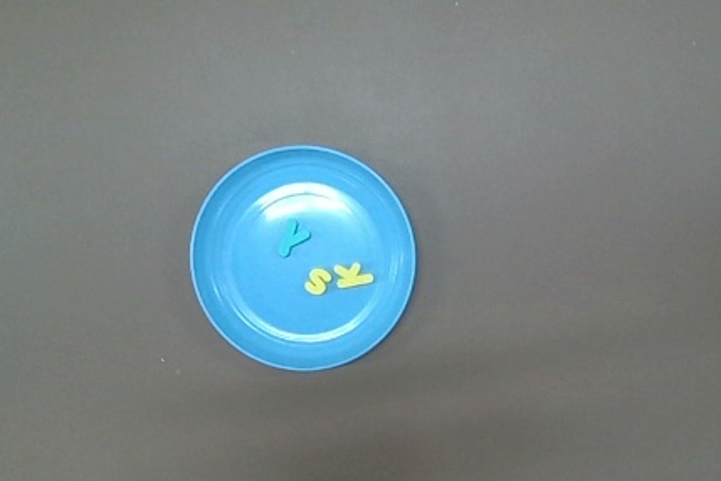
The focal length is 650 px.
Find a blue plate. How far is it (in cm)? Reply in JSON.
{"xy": [301, 239], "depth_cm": 58.4}
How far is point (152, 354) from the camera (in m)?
0.60
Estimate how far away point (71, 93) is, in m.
0.57
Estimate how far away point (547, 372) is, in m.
0.61
